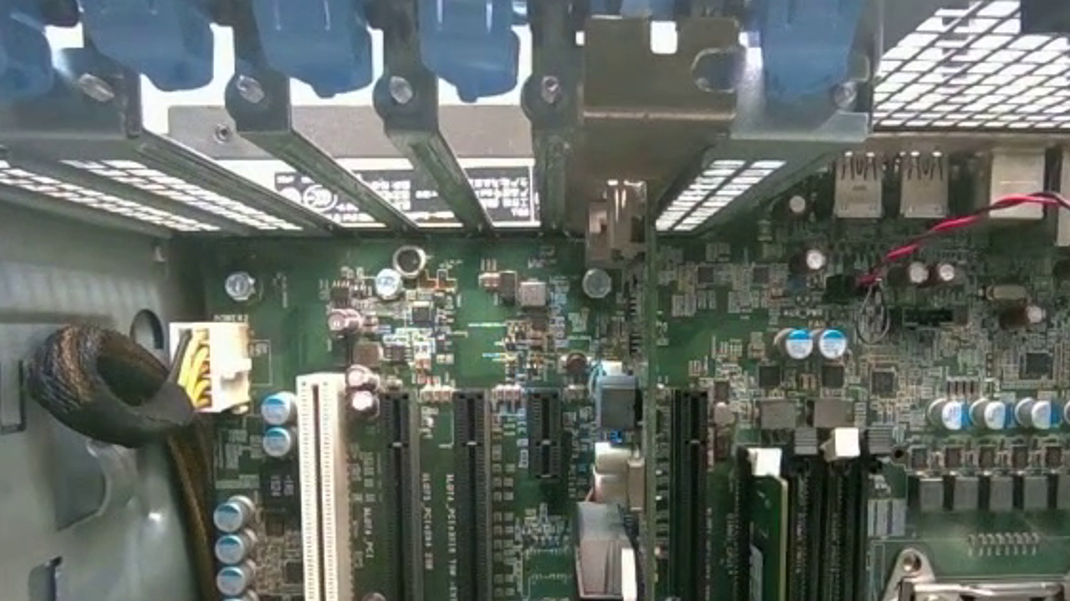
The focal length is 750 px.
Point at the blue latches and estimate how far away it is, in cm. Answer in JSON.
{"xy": [311, 12], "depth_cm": 8.6}
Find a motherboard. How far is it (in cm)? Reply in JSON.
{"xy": [483, 308], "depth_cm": 21.3}
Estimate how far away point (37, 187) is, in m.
0.135
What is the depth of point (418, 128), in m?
0.105
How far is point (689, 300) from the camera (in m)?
0.214
